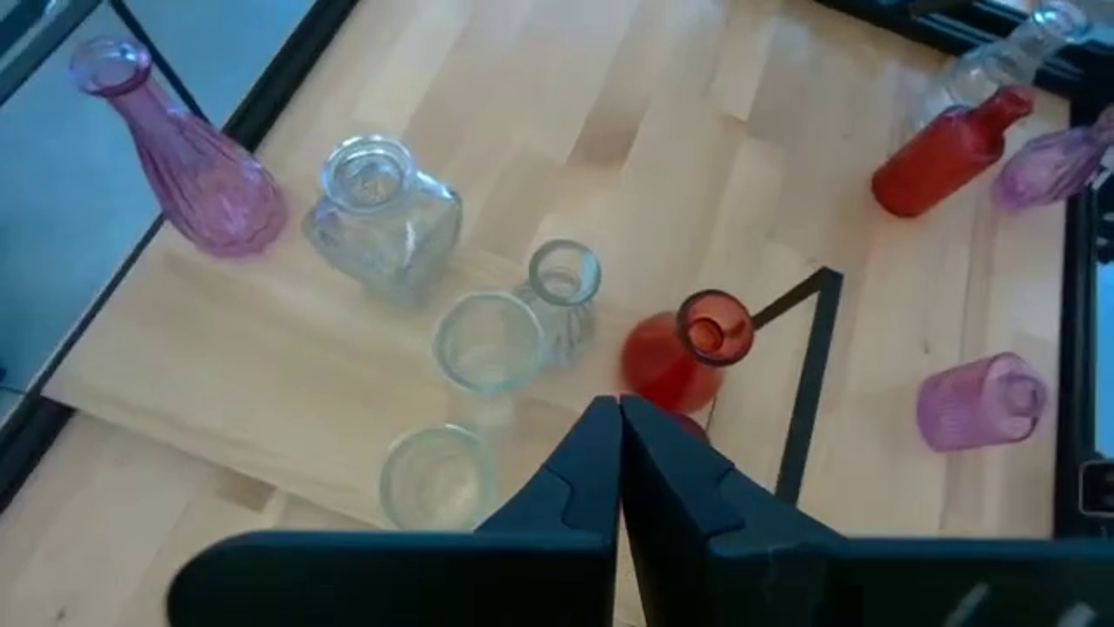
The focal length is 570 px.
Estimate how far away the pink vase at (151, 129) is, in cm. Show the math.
Actual size ≈ 14.7 cm
Edges: (75, 53), (266, 244)
Size in pixels = √((266 - 75)² + (244 - 53)²) = 270 px
Depth = focal length × actual size / size in pixels = 570 × 14.7 / 270 = 31.0 cm
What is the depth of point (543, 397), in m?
0.382
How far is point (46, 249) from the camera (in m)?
1.240
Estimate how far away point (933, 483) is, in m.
0.440
